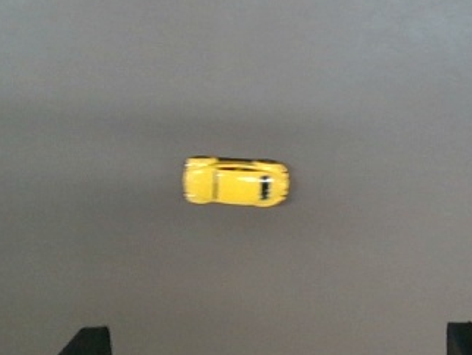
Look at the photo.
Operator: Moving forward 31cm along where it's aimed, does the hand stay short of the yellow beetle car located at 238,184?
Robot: yes
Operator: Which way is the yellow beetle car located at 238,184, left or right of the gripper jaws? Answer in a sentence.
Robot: Aligning the TCP with the yellow beetle car located at 238,184 requires a shift to the left.
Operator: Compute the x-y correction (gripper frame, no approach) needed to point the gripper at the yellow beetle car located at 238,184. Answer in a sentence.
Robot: To center the yellow beetle car located at 238,184 on the tool axis, the gripper moves 6.6cm left and 4.5cm down.
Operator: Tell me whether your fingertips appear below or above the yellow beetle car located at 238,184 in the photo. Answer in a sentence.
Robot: The fingertips appear below the yellow beetle car located at 238,184 in the photo.
